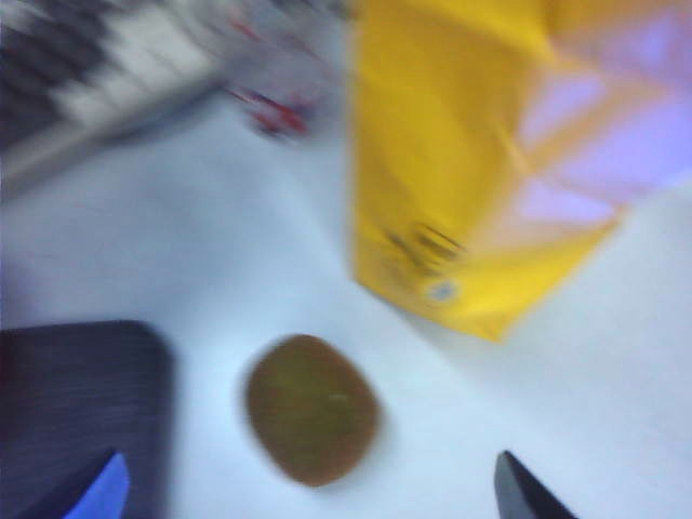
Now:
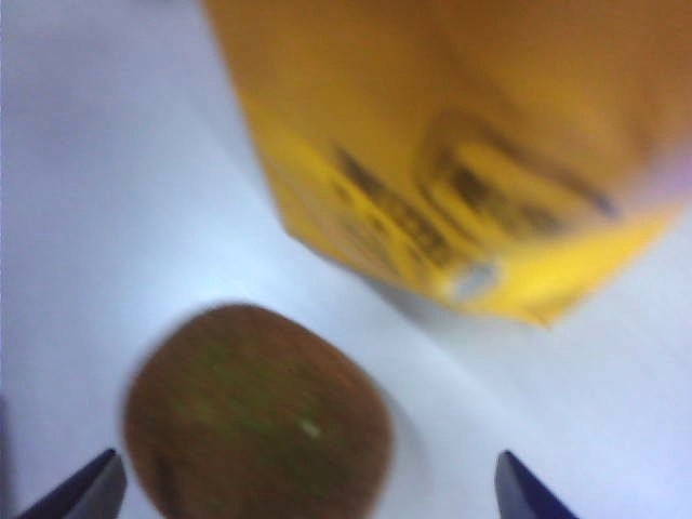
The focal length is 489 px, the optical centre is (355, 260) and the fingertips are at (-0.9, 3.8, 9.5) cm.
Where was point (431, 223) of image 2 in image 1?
[417, 257]
